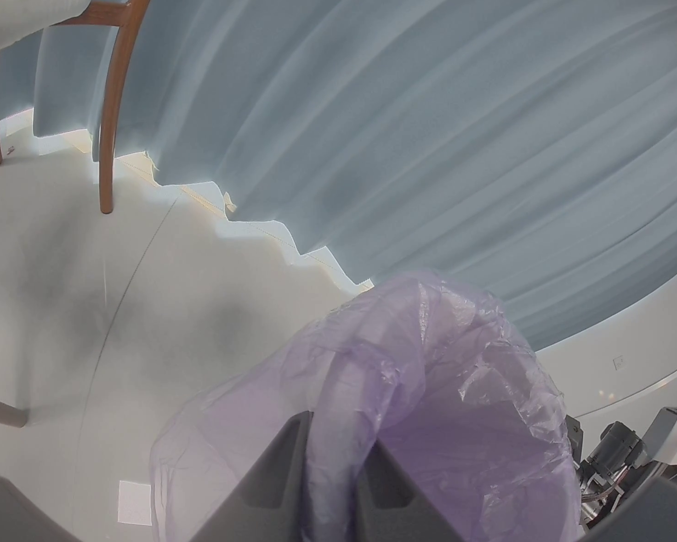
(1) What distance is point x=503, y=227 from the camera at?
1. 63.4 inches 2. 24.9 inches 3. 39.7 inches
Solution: 2.
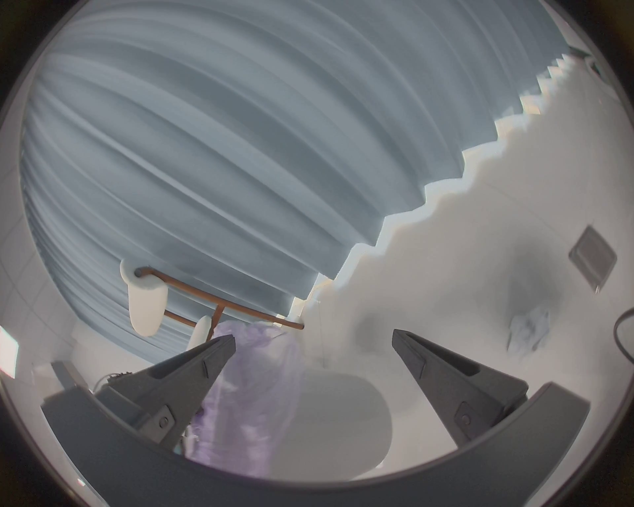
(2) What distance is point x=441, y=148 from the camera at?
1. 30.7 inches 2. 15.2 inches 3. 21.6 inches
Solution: 2.
